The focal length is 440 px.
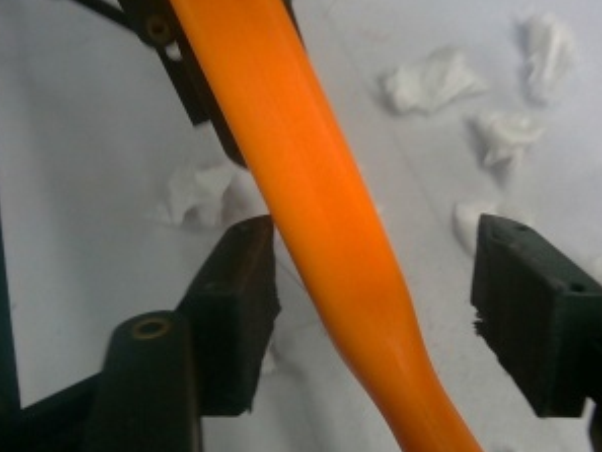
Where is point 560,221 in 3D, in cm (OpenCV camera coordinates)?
(12.8, -0.2, 20.6)

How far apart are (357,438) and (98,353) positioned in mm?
116

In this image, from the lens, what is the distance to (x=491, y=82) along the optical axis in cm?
24.4

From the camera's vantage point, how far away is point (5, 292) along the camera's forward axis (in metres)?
0.21

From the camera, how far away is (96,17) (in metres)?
0.28

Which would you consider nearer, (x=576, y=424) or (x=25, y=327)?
(x=576, y=424)

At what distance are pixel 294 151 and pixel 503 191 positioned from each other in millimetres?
168

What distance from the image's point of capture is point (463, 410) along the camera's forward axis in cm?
17.6

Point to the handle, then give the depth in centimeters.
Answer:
(323, 185), 8.3 centimeters

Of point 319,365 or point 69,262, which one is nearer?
point 319,365

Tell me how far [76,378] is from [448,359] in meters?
0.16

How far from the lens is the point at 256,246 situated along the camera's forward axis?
89mm

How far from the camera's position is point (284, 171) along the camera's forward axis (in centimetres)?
8.3

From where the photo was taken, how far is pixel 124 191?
22.8cm

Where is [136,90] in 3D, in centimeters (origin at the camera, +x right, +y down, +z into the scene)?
(-9.1, -7.6, 25.3)

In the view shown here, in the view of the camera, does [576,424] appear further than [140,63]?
No

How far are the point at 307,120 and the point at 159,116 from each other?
18.5 cm

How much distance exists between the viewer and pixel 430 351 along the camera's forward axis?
0.19m
